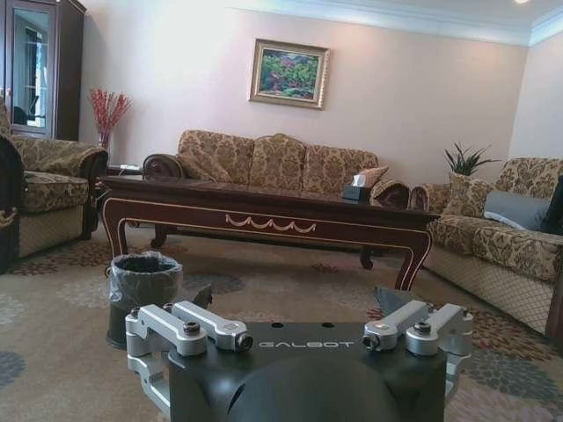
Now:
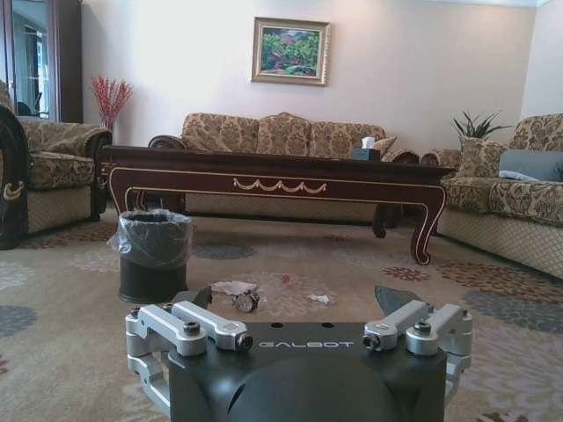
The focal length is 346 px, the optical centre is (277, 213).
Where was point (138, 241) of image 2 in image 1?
[129, 290]
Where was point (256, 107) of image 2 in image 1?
[252, 125]
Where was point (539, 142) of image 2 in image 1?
[524, 185]
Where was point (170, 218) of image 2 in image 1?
[161, 261]
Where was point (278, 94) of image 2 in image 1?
[275, 115]
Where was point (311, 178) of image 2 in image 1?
[302, 217]
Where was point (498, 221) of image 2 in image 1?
[480, 264]
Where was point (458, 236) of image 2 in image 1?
[443, 272]
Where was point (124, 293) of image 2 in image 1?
[112, 338]
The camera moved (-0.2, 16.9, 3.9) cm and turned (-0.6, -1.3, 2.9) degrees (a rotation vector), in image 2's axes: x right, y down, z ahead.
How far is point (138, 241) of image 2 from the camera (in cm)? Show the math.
Match in image 1: (129, 290)
Lens distortion: small
With the camera's turn undone = (129, 290) rotated by (0.6, 1.3, -2.9) degrees = (142, 293)
Disparity in y = 293 - 241 = 52 px
Pixels from centre = 293 - 213 = 80 px
Depth = (focal length * move down - pixels from centre * move ahead) / disparity = (346 * 16.9 - 80 * 3.9) / 52 = (5847.4 - 312) / 52 = 5535.4 / 52 = 106.4 cm
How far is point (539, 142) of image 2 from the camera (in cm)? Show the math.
Match in image 1: (524, 185)
Lens distortion: small
With the camera's turn undone = (524, 185) rotated by (0.6, 1.3, -2.9) degrees = (534, 168)
Disparity in y = 168 - 142 = 26 px
Pixels from centre = 168 - 213 = -45 px
Depth = (focal length * move down - pixels from centre * move ahead) / disparity = (346 * 16.9 - (-45) * 3.9) / 26 = (5847.4 - (-175.5)) / 26 = 6022.9 / 26 = 231.6 cm
